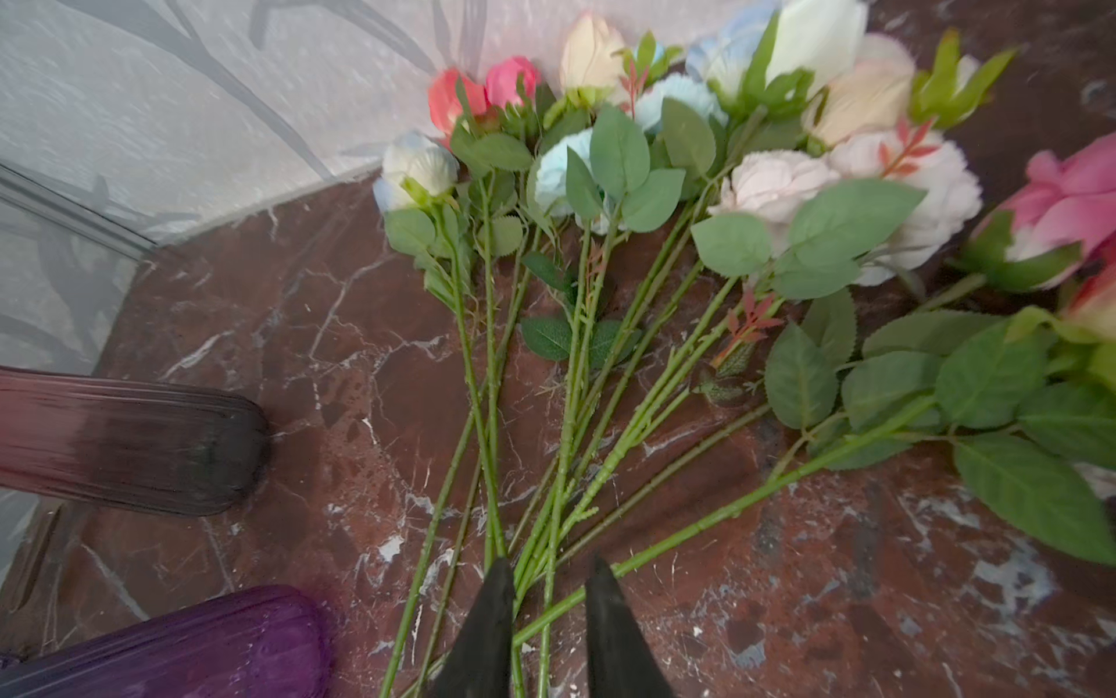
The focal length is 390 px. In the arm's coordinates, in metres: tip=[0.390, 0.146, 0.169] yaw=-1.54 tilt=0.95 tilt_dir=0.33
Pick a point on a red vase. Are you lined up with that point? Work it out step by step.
Red vase: at (149, 447)
Where the gripper would land, going straight down: (637, 555)
Error right in the image: about -0.341 m
Error up in the image: about 0.070 m
Image right, in the arm's axes = (cos(yaw), sin(yaw)) = (cos(-1.54), sin(-1.54)) = (0.031, -1.000)
Image up, in the arm's axes = (-sin(yaw), cos(yaw)) = (1.000, 0.031)
Move = error right * image right + error up * image up = -0.341 * (0.031, -1.000) + 0.070 * (1.000, 0.031) = (0.059, 0.343) m
Target = tip + move = (0.390, 0.146) + (0.059, 0.343) = (0.449, 0.489) m
Length of the move = sqrt(0.059^2 + 0.343^2) = 0.348 m
Lined up (within 0.02 m)? 0.348 >= 0.02, so no
